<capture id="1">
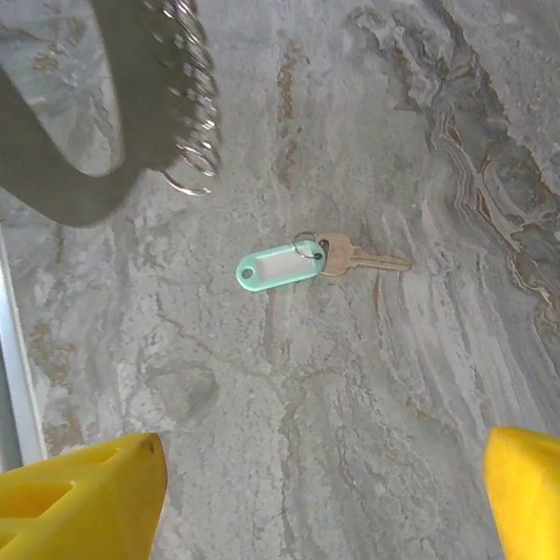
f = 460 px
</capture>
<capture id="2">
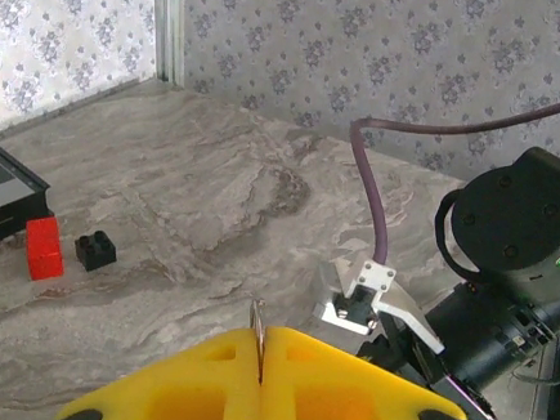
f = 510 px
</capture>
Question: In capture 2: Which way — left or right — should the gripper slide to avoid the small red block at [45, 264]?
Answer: Right.

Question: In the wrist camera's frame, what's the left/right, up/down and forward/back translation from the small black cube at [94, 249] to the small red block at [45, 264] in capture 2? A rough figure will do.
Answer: Left: 0.04 m, down: 0.01 m, back: 0.02 m.

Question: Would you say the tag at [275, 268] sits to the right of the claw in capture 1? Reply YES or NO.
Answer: NO.

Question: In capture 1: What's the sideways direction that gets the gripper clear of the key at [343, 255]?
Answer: Left.

